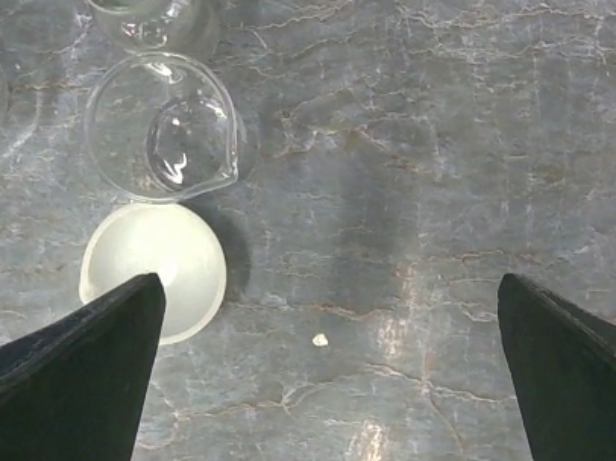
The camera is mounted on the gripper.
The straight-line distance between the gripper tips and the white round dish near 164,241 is 5.7 in.
